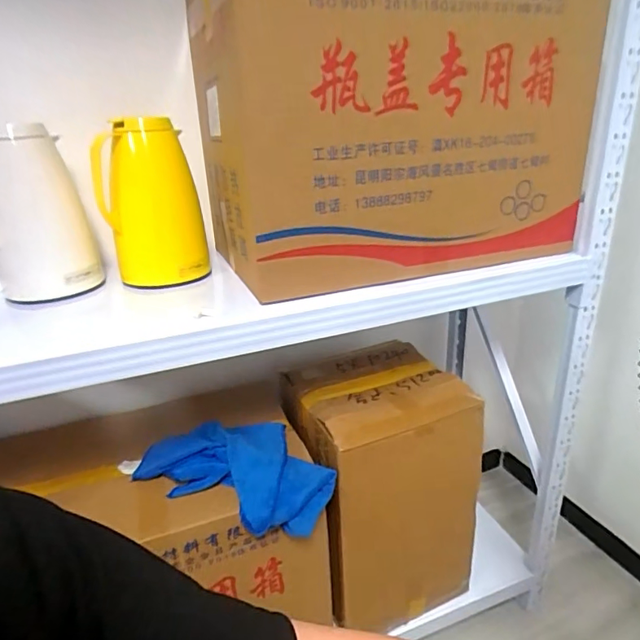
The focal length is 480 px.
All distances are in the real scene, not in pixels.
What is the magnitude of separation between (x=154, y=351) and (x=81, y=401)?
0.557 m

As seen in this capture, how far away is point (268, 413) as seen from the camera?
105.6 centimetres

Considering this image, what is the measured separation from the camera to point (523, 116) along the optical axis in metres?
0.730

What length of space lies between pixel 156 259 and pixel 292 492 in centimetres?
50.7

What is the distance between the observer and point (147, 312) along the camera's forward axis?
842 millimetres

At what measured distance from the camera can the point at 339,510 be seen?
2.843 feet

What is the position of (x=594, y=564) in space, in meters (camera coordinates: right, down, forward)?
(0.774, 0.689, 1.355)

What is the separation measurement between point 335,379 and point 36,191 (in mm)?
626

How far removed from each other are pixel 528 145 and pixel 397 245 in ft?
0.842

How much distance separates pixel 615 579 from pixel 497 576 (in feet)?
1.442

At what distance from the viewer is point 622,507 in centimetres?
143.8

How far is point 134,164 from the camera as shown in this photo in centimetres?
84.1

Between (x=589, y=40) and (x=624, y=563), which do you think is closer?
(x=589, y=40)

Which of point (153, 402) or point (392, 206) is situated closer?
point (392, 206)

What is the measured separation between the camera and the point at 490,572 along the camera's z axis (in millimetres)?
1149

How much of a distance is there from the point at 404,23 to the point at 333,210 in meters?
0.253

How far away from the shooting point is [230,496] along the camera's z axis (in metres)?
0.799

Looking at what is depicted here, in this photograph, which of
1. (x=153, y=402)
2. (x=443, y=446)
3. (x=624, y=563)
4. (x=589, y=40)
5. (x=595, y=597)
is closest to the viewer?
(x=589, y=40)

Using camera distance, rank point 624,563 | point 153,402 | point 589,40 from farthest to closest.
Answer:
point 624,563 → point 153,402 → point 589,40

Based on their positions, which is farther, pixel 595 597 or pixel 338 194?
pixel 595 597

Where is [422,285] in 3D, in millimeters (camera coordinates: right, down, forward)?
(161, -54, 758)

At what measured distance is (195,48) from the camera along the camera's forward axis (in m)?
0.901

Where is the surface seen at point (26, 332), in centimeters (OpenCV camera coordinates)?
(-49.6, 2.1, 81.4)
